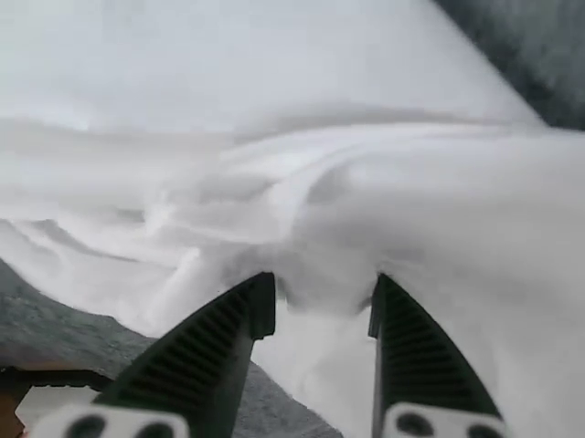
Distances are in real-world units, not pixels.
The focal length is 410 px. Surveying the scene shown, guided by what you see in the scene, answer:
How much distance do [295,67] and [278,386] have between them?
0.15 metres

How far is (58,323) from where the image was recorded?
0.635 ft

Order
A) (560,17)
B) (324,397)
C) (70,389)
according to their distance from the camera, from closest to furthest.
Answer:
(560,17) < (324,397) < (70,389)

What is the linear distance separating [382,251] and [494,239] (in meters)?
0.03

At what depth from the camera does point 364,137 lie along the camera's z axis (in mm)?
96

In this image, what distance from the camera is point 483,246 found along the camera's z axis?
109 mm

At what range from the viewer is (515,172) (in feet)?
0.31

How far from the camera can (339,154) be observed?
0.10 meters

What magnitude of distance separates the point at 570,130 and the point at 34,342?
246mm

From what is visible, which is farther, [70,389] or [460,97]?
[70,389]

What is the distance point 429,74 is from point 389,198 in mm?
31

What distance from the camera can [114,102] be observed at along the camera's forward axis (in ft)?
0.34

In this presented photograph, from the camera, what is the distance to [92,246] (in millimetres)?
139

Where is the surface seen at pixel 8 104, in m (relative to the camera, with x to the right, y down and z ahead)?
(-0.078, -0.031, 0.109)

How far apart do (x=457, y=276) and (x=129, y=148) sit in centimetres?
9.7

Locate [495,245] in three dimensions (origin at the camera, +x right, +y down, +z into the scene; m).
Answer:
(0.051, 0.007, 0.107)

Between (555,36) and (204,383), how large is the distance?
0.320 feet

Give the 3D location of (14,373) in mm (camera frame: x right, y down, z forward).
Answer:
(-175, 94, 249)

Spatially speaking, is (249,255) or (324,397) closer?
(249,255)

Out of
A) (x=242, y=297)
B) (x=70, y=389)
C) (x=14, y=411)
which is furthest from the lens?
(x=14, y=411)

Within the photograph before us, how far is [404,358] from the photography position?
9.2 centimetres

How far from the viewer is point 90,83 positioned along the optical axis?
102mm

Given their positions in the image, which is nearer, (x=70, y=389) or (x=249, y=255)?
(x=249, y=255)
